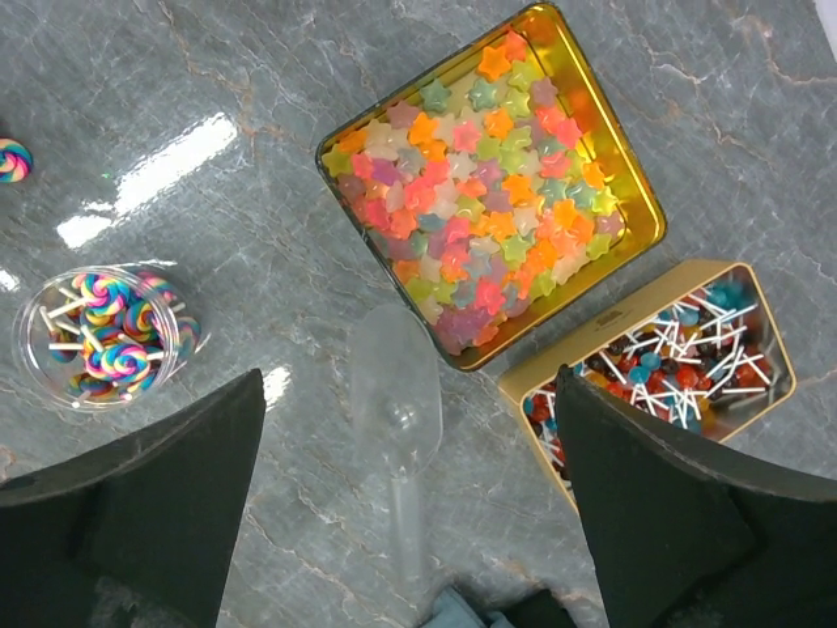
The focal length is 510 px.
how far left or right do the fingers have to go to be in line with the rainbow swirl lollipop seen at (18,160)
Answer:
242 mm to the left
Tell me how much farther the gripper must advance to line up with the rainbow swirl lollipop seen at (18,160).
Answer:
196 mm
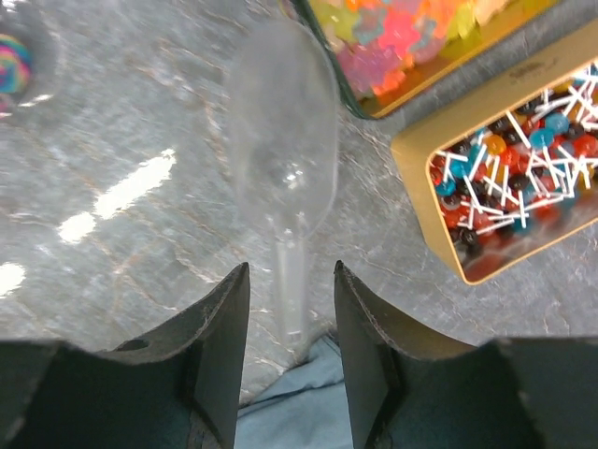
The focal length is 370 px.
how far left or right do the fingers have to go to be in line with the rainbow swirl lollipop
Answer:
139 mm to the left
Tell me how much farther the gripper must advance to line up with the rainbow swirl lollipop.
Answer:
102 mm
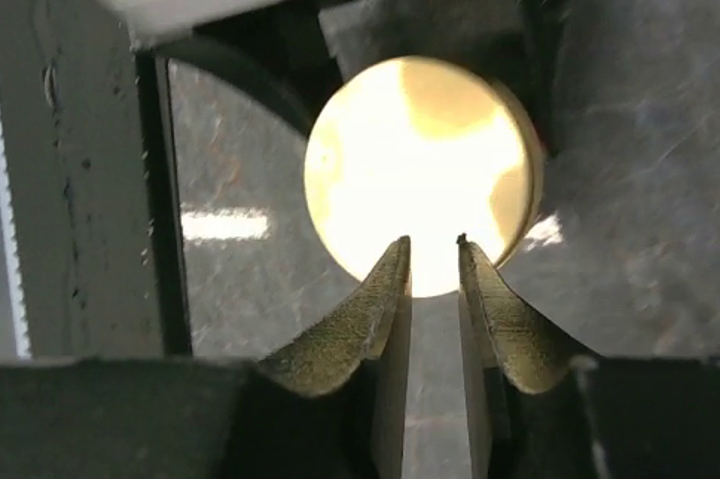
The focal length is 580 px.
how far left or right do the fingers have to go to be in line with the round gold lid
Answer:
4 mm to the left
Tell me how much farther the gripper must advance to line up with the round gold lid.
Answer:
51 mm
